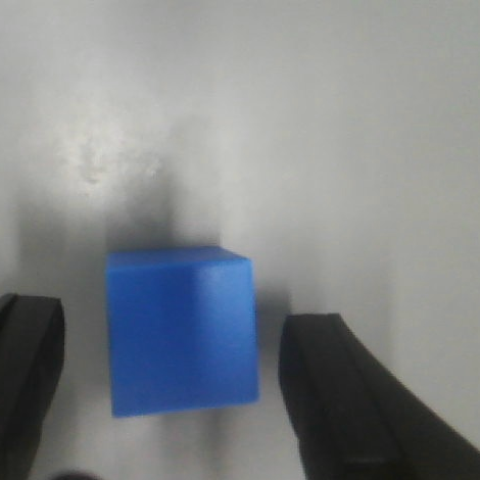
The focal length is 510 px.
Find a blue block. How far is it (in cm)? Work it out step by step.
Location: (180, 303)
Endpoints: (109, 334), (255, 326)
Size in pixels = √((255 - 109)² + (334 - 326)²) = 146 px
Real size ≈ 3.4 cm
Depth = focal length × real size / size in pixels = 510 × 3.4 / 146 = 11.9 cm
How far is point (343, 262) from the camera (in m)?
0.165
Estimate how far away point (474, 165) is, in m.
0.173
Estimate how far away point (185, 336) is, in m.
0.117
